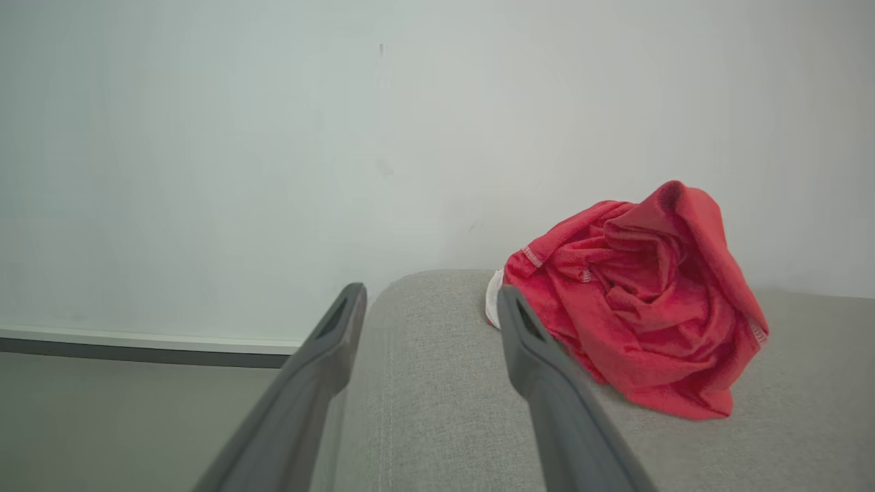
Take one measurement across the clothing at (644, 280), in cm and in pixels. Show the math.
Physical size ≈ 17.1 cm
Endpoints: (581, 211), (735, 379)
Size in pixels = √((735 − 581)² + (379 − 211)²) = 228 px
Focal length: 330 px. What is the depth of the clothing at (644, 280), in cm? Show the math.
Depth = focal length × physical size / size in pixels = 330 × 17.1 / 228 = 24.8 cm
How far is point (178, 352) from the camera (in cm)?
64.9
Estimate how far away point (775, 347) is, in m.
0.326
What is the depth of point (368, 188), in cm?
52.9
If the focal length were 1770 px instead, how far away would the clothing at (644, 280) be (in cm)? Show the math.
Depth = focal length × physical size / size in pixels = 1770 × 17.1 / 228 = 132.8 cm
